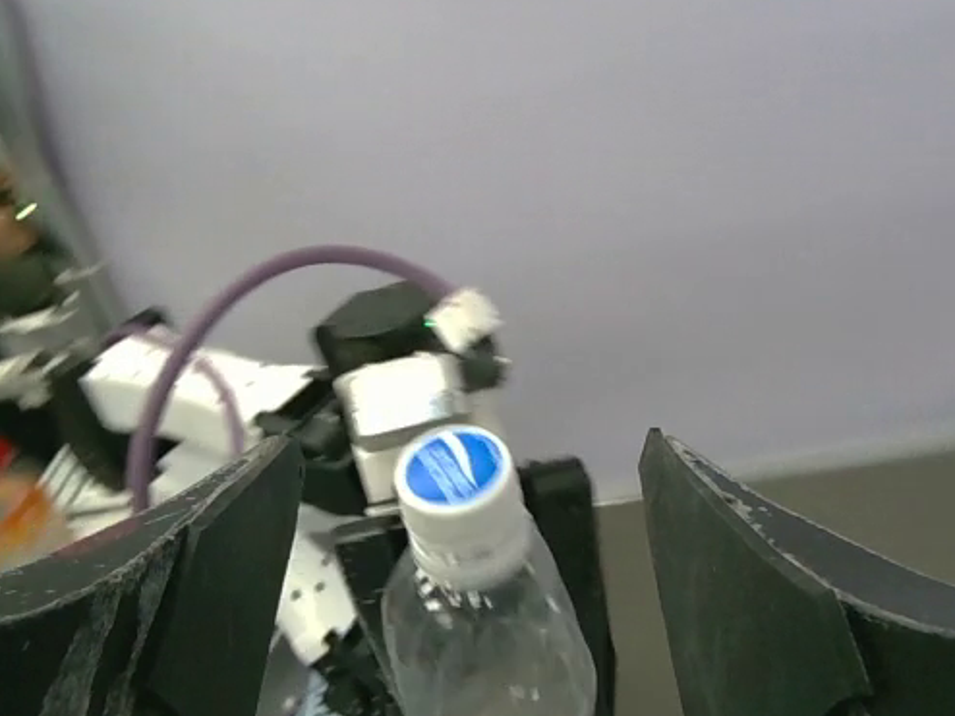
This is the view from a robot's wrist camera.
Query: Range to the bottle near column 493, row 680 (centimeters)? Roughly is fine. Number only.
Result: 21
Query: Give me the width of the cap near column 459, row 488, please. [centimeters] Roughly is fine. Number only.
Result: 3
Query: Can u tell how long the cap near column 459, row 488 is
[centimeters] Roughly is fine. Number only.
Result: 4
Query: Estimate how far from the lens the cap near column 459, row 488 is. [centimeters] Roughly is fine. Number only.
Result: 18
